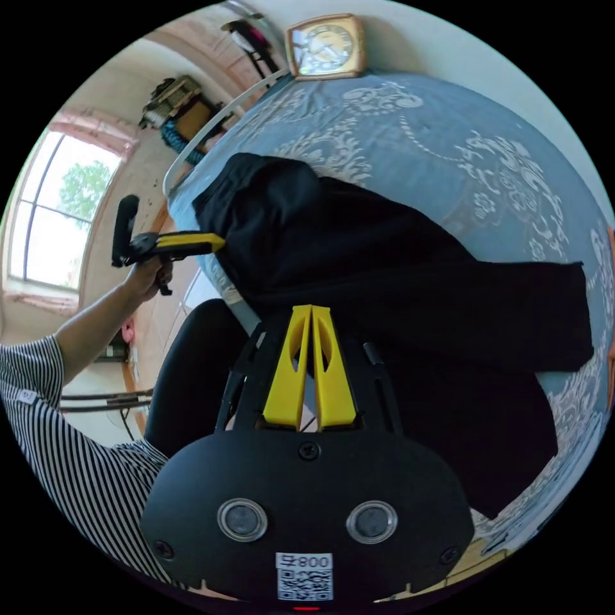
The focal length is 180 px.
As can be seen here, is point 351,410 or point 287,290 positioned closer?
point 351,410

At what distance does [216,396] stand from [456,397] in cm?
42.4

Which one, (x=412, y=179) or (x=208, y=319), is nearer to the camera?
(x=412, y=179)

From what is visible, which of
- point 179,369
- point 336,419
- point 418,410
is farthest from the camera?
point 179,369

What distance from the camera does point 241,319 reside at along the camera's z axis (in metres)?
0.323

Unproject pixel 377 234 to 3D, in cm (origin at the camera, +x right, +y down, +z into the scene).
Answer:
(9.2, -11.1, 22.5)

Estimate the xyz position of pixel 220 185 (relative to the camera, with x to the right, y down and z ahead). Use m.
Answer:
(-0.246, -0.351, 0.382)

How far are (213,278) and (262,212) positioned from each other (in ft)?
0.608

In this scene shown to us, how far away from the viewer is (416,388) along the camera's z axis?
207 mm

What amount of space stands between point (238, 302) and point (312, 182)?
0.259 meters

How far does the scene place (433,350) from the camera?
20.0 cm

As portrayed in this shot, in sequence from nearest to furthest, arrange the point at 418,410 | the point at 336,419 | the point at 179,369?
the point at 336,419, the point at 418,410, the point at 179,369

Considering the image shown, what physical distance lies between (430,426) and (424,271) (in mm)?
218

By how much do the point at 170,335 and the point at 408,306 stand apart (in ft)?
6.715

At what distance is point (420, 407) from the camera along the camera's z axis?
202 mm

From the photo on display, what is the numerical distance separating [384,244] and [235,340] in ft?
1.049

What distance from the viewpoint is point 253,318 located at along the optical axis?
30.9 centimetres

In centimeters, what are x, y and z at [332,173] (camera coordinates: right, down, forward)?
(4.3, -27.5, 29.0)

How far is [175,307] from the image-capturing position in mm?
1544

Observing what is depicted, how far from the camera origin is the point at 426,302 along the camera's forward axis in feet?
0.672

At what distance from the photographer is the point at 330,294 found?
0.809 ft

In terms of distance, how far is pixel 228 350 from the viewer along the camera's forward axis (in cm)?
34.4

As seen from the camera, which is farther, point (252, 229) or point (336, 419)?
point (252, 229)
